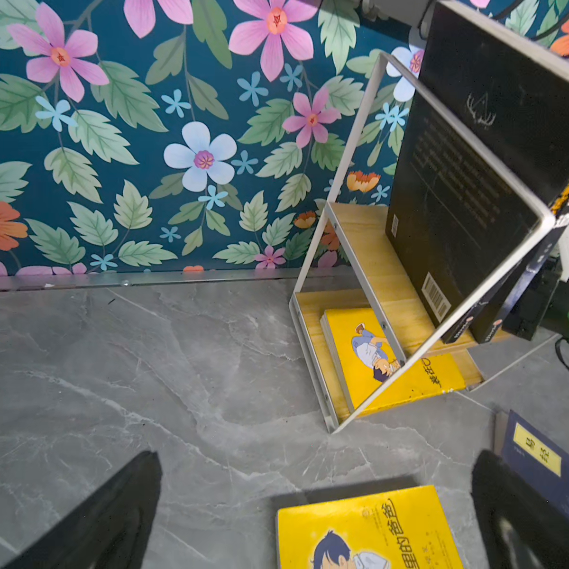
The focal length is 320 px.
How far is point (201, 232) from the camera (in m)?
0.49
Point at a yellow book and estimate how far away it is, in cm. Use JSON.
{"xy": [389, 530], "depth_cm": 37.0}
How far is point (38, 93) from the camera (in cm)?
30.6
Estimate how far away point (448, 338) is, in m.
0.30
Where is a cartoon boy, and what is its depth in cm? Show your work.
Location: (366, 342)
Edges: (356, 328), (391, 373)
Size in the image = √((391 - 356)² + (373 - 328)²) = 57 px
Real size ≈ 8.0 cm
Distance = focal length · real size / size in the image = 320 · 8.0 / 57 = 44.9 cm
